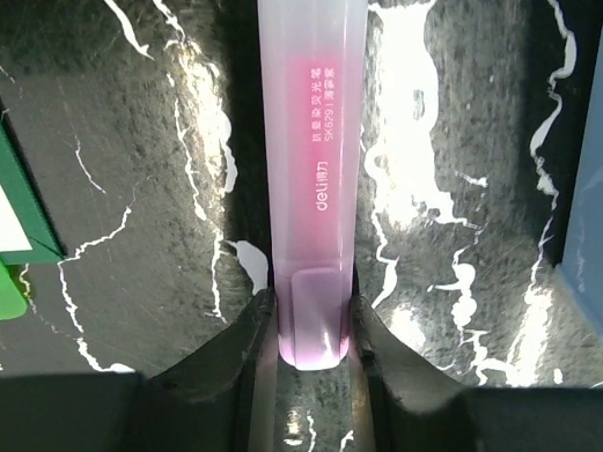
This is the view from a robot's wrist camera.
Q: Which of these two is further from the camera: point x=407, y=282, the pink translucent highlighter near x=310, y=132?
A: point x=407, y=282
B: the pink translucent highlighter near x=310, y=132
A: A
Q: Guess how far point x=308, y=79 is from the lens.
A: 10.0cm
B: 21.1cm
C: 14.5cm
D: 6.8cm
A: A
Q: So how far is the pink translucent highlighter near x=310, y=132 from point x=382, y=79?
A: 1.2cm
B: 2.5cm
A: B
